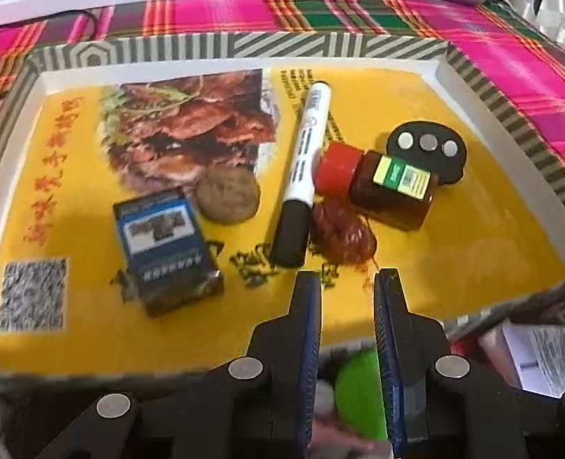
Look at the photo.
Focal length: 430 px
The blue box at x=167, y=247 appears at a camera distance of 17.9 centimeters.
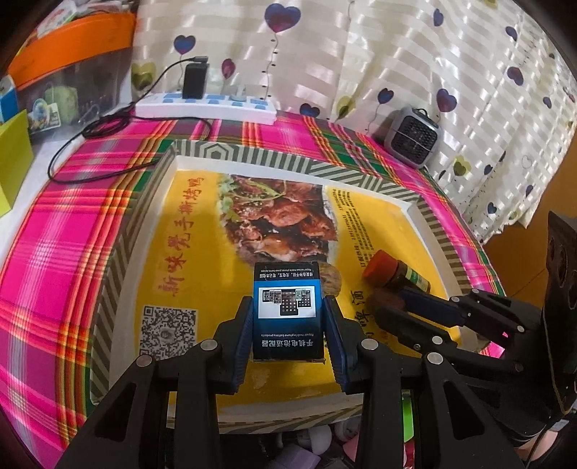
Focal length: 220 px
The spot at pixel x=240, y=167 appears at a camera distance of 22.1 centimeters.
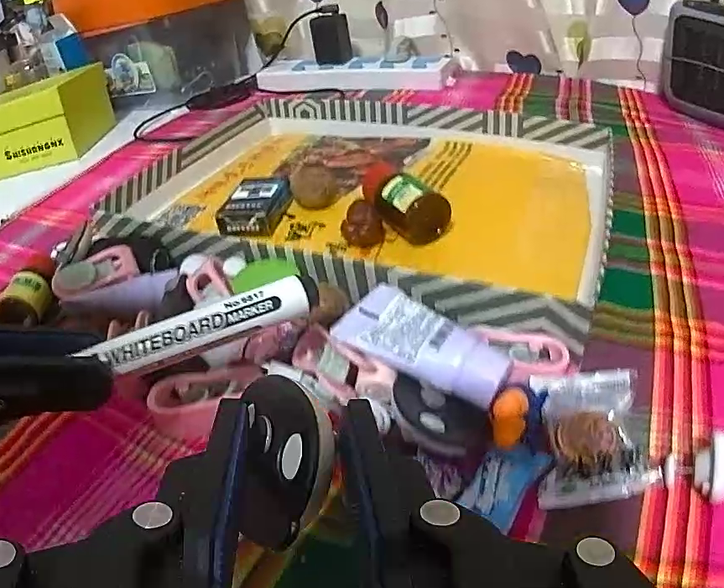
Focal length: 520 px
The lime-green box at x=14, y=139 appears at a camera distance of 51.4 centimeters.
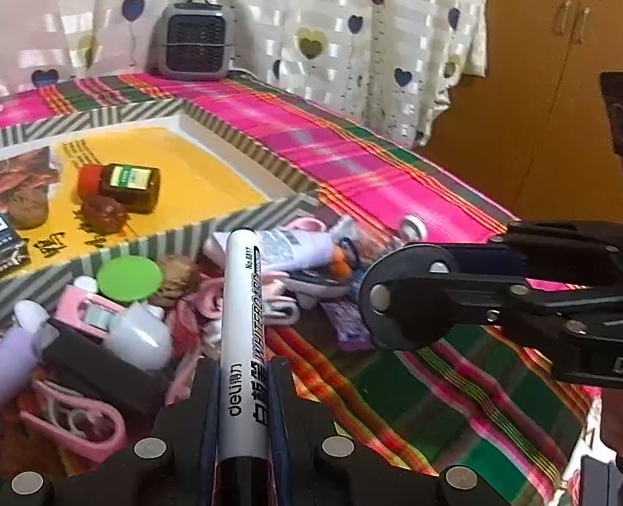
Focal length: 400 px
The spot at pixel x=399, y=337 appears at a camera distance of 15.5 centimeters.
